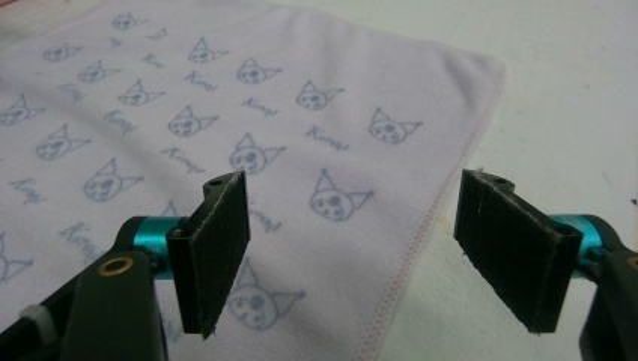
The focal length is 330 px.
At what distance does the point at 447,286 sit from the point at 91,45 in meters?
0.320

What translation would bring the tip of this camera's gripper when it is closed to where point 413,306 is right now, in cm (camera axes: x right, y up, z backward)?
(2.8, -4.2, -1.4)

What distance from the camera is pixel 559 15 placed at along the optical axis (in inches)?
10.27

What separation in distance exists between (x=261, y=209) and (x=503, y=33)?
229mm

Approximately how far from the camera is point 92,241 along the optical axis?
0.152 metres

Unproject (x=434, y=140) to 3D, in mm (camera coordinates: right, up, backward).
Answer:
(64, 22, -181)

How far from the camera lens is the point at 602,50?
228mm

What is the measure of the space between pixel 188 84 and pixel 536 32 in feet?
0.857

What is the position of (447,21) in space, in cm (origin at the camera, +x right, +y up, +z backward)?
(10.5, 12.9, -26.4)

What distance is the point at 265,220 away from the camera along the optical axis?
0.154 m

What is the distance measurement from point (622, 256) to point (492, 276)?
0.025 meters

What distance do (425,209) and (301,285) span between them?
6.7 cm

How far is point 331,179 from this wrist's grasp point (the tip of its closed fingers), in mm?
56

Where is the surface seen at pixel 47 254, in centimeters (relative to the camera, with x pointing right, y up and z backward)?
(-12.4, -3.4, -14.9)

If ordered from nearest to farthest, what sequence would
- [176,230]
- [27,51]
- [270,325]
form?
[176,230], [270,325], [27,51]

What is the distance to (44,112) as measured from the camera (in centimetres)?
21.7

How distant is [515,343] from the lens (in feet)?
0.382

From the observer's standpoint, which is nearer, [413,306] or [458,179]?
[413,306]

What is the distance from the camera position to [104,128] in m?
0.203

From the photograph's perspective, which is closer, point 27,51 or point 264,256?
point 264,256

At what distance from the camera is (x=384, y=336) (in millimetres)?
120

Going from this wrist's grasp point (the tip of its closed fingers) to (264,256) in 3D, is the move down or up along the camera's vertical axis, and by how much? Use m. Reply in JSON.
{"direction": "down", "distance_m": 0.027}

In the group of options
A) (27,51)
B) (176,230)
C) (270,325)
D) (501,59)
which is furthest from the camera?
(27,51)

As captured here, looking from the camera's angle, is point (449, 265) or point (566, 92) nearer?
point (449, 265)

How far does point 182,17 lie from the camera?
11.64 inches

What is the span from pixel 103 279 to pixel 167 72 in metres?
0.216

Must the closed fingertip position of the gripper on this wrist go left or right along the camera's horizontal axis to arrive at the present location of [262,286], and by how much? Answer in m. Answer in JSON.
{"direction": "left", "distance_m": 0.032}
